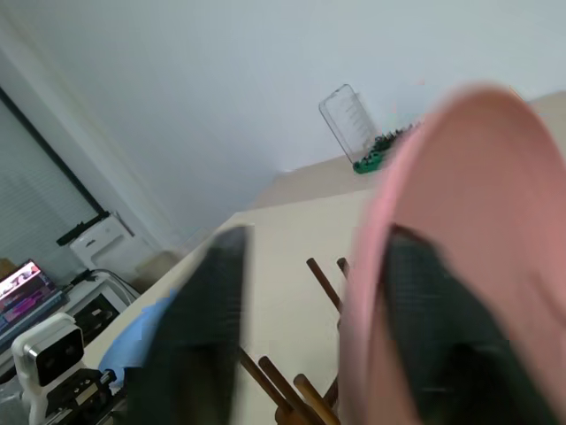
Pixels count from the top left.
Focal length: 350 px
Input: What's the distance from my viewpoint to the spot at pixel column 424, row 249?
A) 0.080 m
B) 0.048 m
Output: A
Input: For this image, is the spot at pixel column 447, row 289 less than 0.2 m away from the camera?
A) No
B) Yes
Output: B
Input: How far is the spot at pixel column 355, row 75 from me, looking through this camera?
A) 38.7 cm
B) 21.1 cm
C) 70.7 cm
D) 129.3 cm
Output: C
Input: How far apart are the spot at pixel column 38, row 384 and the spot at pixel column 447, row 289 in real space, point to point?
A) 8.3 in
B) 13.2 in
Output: B
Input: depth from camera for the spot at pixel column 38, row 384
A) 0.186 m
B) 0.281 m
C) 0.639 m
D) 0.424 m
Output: B
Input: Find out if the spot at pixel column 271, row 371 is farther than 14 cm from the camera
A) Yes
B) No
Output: A
